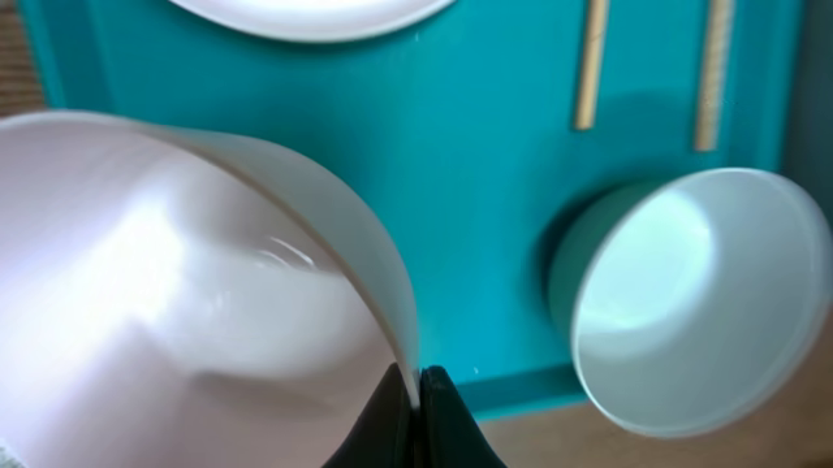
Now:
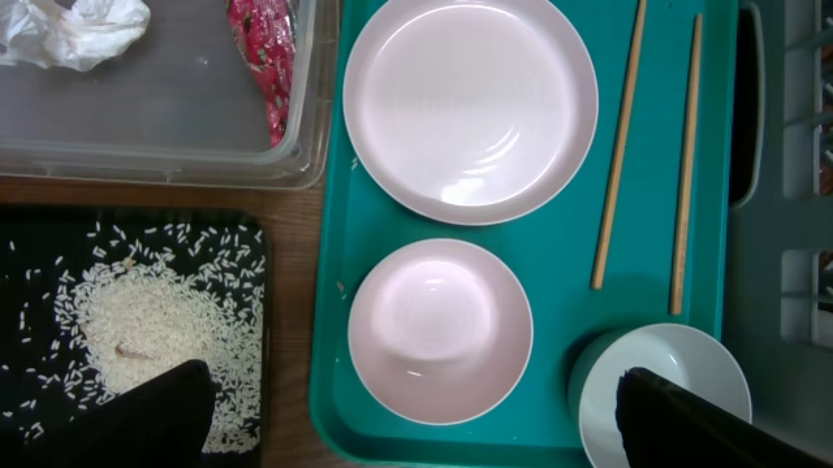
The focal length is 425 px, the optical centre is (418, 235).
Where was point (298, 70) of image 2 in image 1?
out of view
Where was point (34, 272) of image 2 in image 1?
out of view
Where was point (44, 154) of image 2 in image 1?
out of view
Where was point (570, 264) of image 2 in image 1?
[537, 92]
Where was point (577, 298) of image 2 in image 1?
[551, 149]
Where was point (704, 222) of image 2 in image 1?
out of view
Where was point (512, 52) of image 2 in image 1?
out of view
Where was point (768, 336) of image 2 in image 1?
out of view
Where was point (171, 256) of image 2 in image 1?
out of view
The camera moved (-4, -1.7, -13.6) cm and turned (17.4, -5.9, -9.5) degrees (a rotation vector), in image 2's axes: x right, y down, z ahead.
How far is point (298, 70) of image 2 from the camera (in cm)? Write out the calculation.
In image 1: out of view, so can't triangulate
Estimated depth ~ 22.0 cm
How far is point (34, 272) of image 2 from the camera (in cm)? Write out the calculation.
In image 1: out of view, so can't triangulate
Estimated depth ~ 30.3 cm
